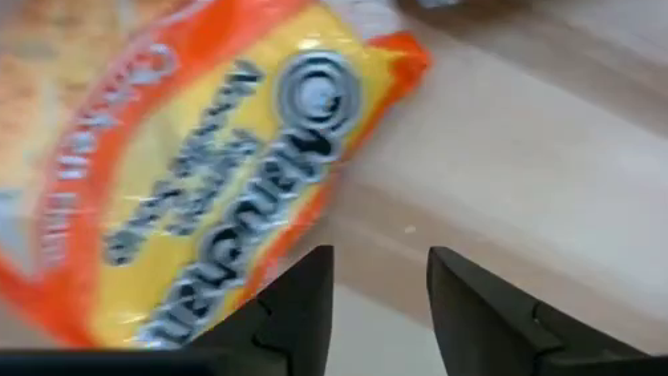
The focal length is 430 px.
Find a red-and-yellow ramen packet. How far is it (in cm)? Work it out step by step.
Location: (124, 193)
Opposite edges: (12, 20), (298, 235)
Size in the image = √((298 - 12)² + (235 - 20)²) = 358 px
Actual size ≈ 12.0 cm
Depth = focal length · actual size / size in the image = 430 · 12.0 / 358 = 14.4 cm
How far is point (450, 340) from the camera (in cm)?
8.9
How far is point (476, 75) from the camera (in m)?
0.14
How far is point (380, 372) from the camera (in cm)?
14.5
